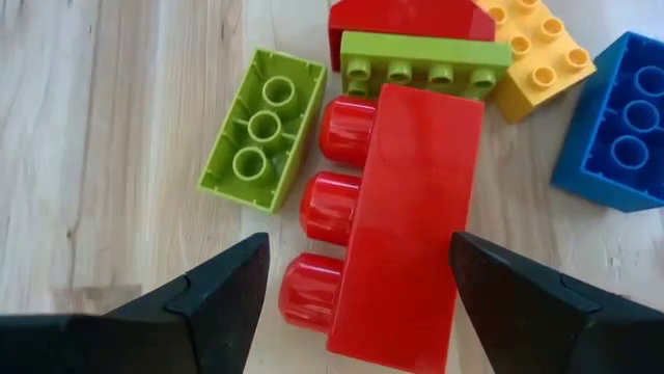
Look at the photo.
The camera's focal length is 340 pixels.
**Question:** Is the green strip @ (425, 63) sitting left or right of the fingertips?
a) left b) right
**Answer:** b

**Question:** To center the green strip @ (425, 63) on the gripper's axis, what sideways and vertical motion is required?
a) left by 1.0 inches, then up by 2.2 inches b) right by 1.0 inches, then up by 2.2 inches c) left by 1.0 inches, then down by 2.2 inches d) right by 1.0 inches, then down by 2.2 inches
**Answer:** b

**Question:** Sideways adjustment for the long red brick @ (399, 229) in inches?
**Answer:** Right by 0.5 inches

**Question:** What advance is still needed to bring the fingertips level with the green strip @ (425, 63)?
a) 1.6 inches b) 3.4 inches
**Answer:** a

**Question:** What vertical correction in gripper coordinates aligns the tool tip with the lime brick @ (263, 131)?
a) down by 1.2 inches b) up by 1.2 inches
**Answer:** b

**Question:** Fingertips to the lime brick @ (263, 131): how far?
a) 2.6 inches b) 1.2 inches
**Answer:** a

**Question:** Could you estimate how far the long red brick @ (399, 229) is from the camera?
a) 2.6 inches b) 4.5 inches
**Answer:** b

